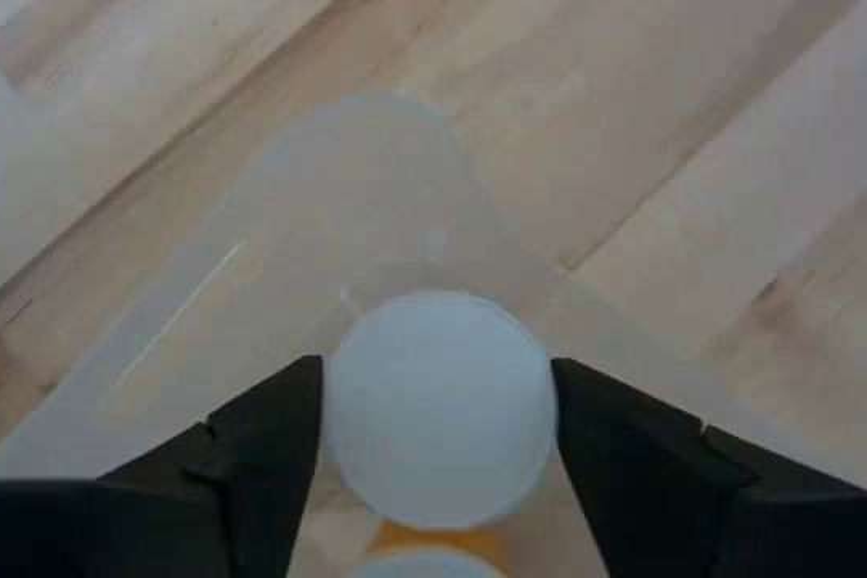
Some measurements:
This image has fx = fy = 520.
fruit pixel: no fruit in view
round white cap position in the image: (437, 408)
